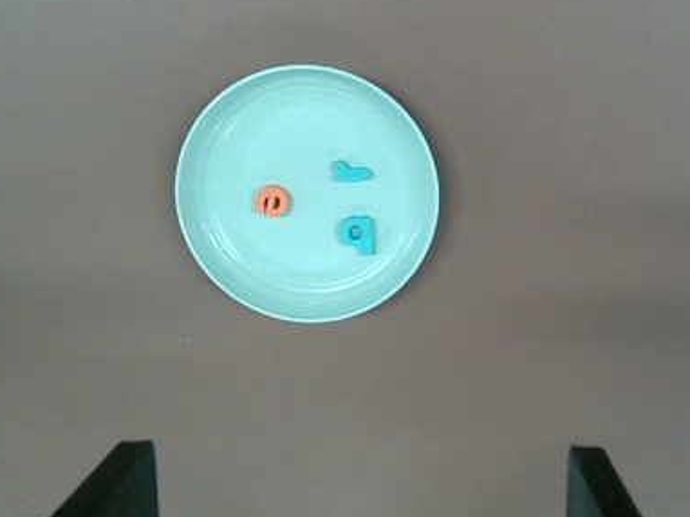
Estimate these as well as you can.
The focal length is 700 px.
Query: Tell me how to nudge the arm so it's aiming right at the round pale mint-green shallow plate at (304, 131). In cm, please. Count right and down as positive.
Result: [-7.0, -7.4]
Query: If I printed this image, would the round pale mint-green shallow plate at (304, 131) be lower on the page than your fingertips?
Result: no
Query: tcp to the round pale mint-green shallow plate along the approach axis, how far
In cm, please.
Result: 38.3
